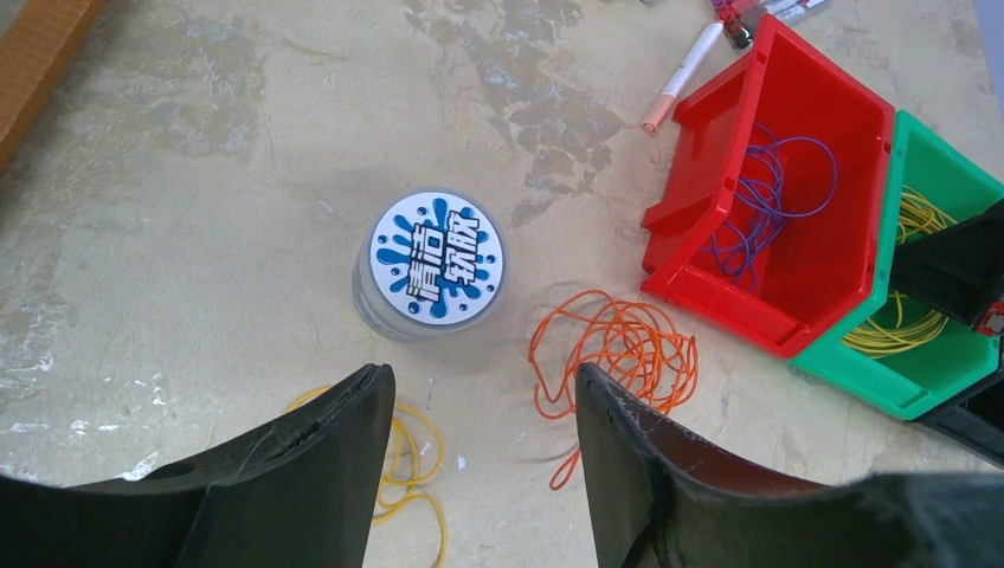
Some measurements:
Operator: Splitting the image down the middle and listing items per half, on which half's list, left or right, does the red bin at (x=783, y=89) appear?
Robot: right
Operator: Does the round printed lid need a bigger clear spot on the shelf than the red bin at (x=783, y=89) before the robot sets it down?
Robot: no
